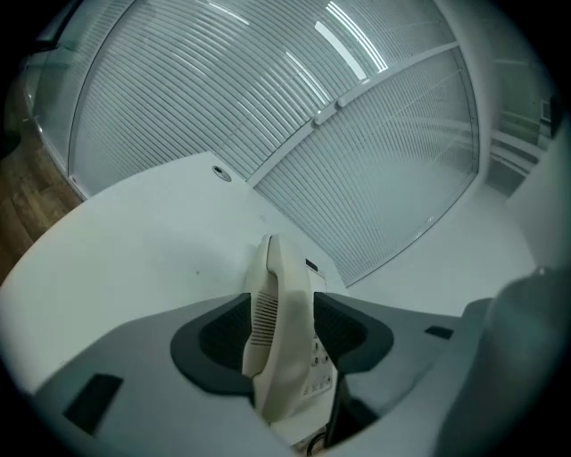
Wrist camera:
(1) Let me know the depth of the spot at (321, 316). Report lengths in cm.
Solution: Roughly 8.3 centimeters from the viewpoint.
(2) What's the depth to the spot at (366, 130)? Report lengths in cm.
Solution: I'd estimate 41.0 centimeters.
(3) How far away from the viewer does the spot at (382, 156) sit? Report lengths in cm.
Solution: About 47.2 centimeters.
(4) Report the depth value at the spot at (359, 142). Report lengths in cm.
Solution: Looks like 43.7 centimeters.
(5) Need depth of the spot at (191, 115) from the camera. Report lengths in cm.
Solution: 31.2 centimeters or so.
